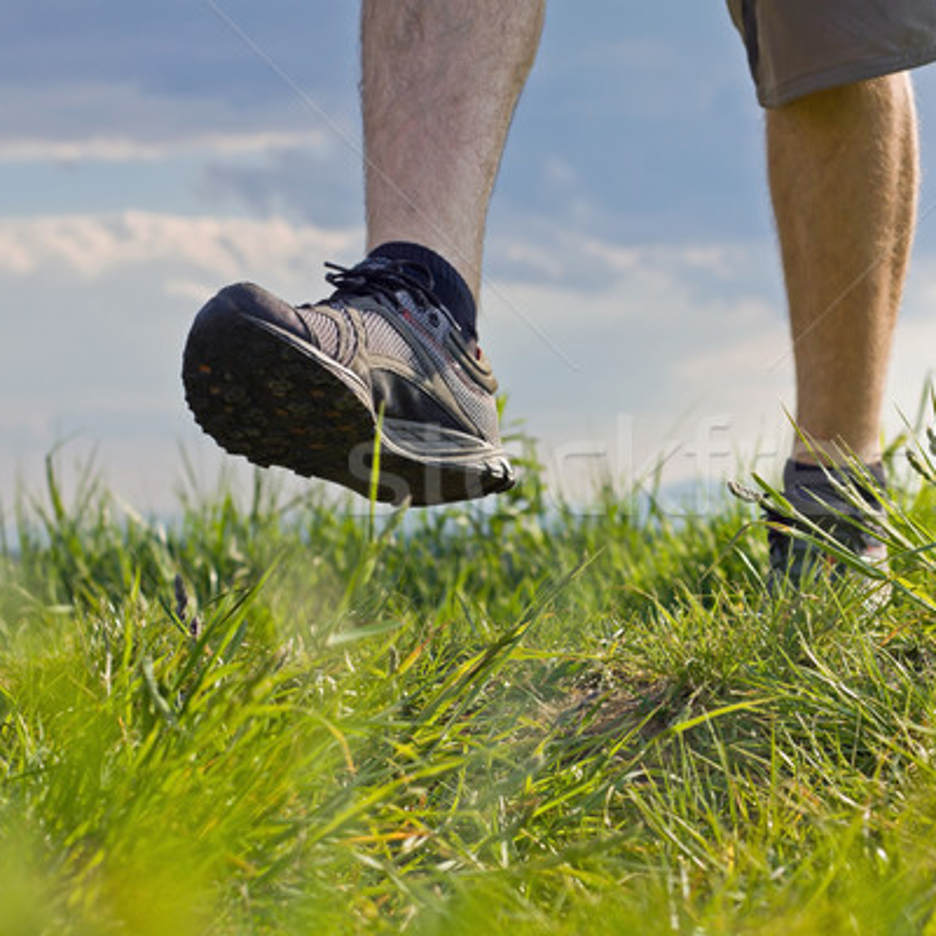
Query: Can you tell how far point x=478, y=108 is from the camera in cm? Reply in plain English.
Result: The camera is separated from point x=478, y=108 by 123.2cm.
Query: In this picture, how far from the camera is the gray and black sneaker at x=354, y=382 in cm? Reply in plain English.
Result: The distance between the lens and the gray and black sneaker at x=354, y=382 is 112.8cm.
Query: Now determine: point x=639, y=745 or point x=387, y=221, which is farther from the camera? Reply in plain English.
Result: Looking at point x=639, y=745 and point x=387, y=221, the one further back is point x=387, y=221.
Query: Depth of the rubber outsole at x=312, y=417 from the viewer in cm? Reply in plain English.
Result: The rubber outsole at x=312, y=417 has a depth from the camera of 113.9cm.
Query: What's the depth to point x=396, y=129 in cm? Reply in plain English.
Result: From the lens, point x=396, y=129 is about 123.2cm away.
